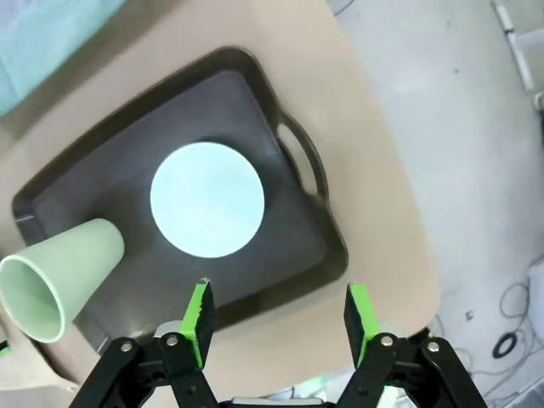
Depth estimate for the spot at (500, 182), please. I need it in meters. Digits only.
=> 1.29
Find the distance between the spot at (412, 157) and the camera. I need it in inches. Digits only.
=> 50
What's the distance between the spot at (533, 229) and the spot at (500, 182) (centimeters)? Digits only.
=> 45
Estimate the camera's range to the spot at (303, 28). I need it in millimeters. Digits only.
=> 310
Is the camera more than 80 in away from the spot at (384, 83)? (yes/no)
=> No.
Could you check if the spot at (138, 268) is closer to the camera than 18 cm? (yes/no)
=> No.
